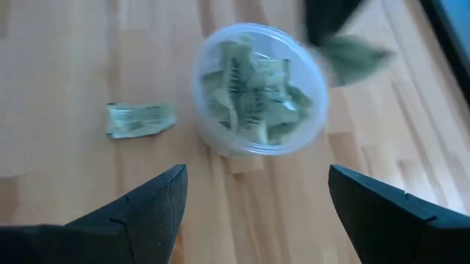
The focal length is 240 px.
Before grasping the pale green sachet at x=142, y=119, does the gripper need to go left? Answer: Yep
